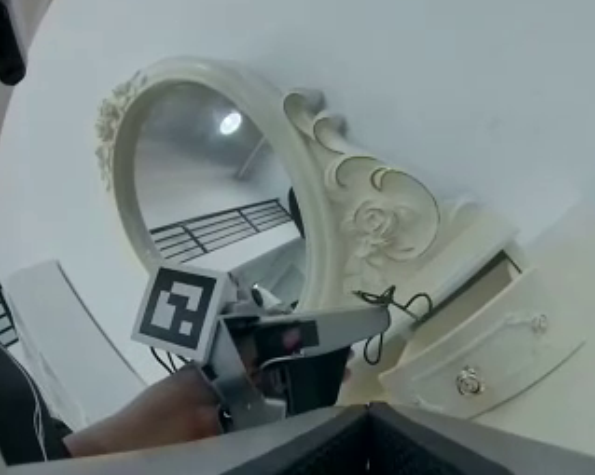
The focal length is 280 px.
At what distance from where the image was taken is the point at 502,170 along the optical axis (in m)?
0.33

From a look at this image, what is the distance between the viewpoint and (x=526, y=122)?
0.30 metres

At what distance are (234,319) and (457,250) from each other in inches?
10.27

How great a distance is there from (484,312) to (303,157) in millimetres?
334

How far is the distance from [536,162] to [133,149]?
841 millimetres

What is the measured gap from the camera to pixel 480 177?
34.5 cm

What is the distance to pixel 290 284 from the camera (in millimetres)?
533

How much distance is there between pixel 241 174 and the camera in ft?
1.77

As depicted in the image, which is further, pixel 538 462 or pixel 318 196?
pixel 318 196

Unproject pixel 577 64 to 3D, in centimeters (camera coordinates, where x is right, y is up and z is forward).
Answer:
(36.3, 25.9, 24.1)

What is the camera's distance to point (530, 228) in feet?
1.04

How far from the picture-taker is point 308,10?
414mm

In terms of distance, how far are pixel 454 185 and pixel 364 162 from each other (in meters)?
0.14

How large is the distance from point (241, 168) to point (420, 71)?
1.133 ft

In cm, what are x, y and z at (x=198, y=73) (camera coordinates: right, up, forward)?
(-18.6, 29.3, 48.5)

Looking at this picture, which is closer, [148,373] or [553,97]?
[553,97]

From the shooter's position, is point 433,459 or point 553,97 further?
point 553,97

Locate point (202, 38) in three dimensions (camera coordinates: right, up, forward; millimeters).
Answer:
(-201, 390, 512)

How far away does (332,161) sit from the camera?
1.349 ft

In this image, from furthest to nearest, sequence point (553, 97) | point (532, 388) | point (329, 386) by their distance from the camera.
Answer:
point (553, 97)
point (329, 386)
point (532, 388)

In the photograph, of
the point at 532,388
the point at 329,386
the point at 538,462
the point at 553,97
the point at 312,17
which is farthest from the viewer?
the point at 312,17

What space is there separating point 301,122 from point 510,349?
0.40 metres

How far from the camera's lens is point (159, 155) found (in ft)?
2.14
